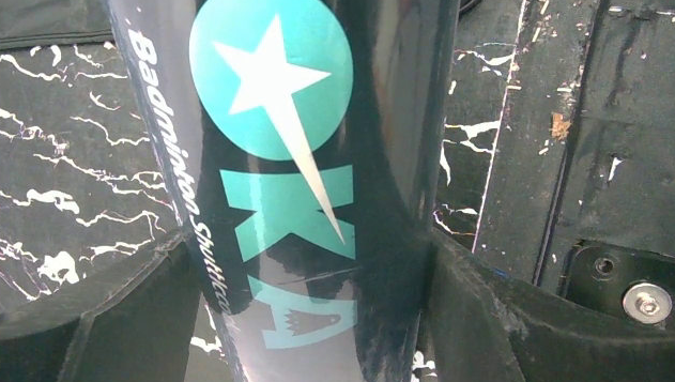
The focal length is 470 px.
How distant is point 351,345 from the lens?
119 mm

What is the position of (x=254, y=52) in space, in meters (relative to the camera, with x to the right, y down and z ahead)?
(-0.013, -0.021, 0.070)

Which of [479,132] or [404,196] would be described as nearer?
[404,196]

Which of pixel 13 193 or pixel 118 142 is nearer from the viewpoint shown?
pixel 118 142

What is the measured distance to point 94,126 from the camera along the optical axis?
1.051 feet

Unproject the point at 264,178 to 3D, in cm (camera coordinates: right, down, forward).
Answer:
(-1.3, -0.2, 8.5)

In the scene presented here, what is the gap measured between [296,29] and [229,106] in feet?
0.057

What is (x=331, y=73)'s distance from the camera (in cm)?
7.4

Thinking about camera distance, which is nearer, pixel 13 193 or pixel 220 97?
pixel 220 97

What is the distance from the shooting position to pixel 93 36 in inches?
12.10

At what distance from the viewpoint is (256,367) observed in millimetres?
126

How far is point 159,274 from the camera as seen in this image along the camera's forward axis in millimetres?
97

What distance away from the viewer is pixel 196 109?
0.253ft

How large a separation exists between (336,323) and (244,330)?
0.93 inches

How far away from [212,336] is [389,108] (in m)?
0.065

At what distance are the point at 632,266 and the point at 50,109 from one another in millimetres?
382

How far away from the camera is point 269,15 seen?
2.64 inches
